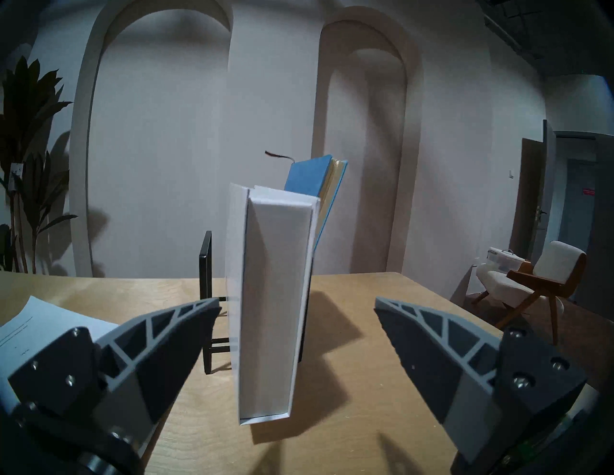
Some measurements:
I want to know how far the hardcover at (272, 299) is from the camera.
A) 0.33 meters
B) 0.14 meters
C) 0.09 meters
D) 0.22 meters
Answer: B) 0.14 meters
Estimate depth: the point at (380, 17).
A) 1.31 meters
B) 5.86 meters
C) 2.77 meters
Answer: A) 1.31 meters
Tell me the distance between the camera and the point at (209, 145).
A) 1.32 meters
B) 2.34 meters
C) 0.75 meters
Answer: A) 1.32 meters
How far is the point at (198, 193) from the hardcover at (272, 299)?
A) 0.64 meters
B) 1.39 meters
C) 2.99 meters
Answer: B) 1.39 meters
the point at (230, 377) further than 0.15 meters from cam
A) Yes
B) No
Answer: A) Yes
